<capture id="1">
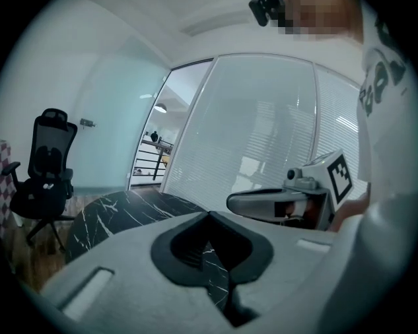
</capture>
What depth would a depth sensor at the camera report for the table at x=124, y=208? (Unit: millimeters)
414
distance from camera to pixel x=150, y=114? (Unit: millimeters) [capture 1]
1429
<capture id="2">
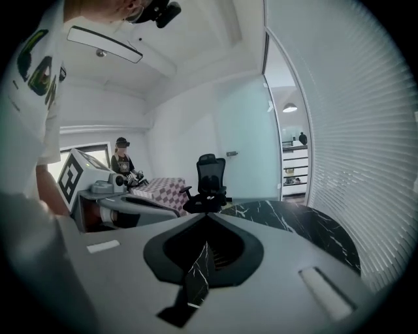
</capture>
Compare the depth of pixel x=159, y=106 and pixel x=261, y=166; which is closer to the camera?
pixel x=261, y=166
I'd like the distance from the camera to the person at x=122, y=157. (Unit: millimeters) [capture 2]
1330
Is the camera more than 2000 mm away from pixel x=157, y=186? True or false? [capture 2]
False
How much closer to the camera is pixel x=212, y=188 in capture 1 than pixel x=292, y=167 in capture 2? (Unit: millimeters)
812
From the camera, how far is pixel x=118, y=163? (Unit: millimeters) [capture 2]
1263
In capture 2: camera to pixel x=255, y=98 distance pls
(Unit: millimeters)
1405
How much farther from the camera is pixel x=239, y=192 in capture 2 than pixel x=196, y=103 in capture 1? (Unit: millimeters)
882
